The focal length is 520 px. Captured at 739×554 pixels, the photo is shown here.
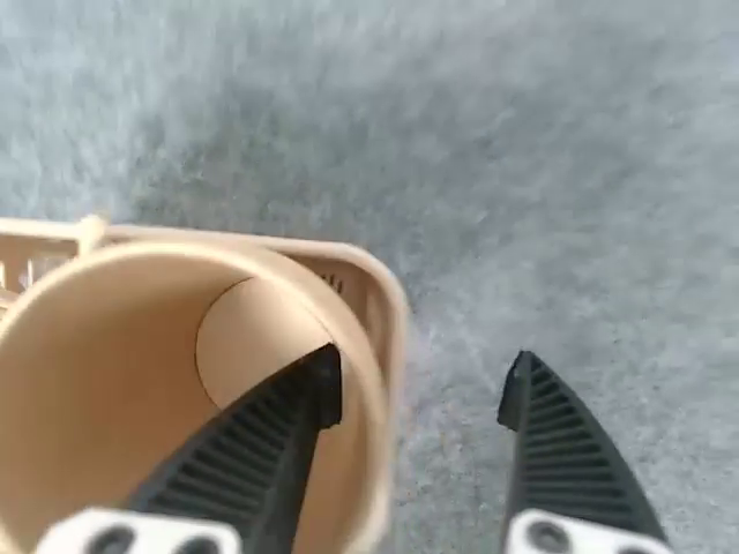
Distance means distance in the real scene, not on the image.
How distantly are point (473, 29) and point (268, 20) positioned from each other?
102 mm

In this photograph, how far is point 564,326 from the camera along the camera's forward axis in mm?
273

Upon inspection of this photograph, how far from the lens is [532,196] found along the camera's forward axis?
26.8cm

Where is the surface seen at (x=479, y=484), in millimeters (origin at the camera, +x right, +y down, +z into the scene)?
(61, 112, 278)

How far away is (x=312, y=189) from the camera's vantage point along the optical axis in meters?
0.27

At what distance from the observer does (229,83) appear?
0.26 metres

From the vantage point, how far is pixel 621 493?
0.09m

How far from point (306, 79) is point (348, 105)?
0.96 inches

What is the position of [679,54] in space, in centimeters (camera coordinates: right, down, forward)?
(15.9, -10.9, 26.4)

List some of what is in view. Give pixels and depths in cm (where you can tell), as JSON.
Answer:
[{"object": "grey carpet", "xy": [577, 173], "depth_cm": 26.7}, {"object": "paper cup", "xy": [127, 381]}, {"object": "basket", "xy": [390, 301]}]

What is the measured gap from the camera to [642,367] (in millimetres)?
274

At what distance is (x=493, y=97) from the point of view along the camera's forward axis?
26.5cm

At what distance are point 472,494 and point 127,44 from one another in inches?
11.37

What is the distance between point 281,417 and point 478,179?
7.65 inches

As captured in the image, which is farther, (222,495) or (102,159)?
(102,159)

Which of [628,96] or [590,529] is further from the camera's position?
[628,96]

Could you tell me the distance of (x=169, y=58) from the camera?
26.0 cm
